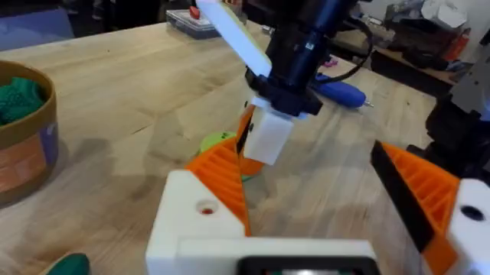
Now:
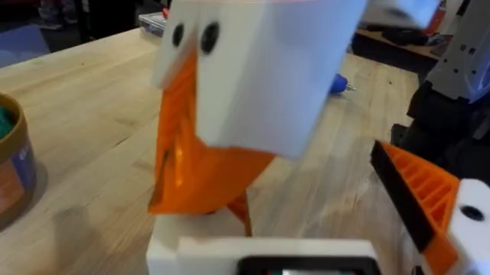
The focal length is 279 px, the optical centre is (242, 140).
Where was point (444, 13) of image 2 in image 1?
[467, 41]
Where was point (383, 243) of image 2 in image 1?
[389, 260]
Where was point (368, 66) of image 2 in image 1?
[387, 84]
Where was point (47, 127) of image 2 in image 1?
[70, 108]
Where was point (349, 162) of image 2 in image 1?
[361, 176]
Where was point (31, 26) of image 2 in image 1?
[59, 9]
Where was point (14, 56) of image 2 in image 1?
[40, 38]
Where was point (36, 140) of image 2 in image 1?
[59, 119]
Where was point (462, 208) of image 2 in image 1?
on the gripper
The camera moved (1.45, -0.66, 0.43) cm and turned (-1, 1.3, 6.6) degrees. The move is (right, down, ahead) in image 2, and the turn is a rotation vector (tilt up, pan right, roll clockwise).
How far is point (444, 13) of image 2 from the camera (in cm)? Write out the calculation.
Same point in image 1: (467, 41)
Lens distortion: small
With the camera's turn undone = (467, 41) rotated by (1, -1.3, -6.6) degrees = (445, 13)
Parallax in x = 445 - 444 = 1 px, too small to triangulate
Depth by eye ≈ 176.0 cm
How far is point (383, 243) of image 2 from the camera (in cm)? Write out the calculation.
Same point in image 1: (389, 260)
Lens distortion: small
With the camera's turn undone = (389, 260) rotated by (1, -1.3, -6.6) degrees = (392, 236)
Parallax in x = 392 - 383 = 9 px, too small to triangulate
Depth by eye ≈ 33.7 cm
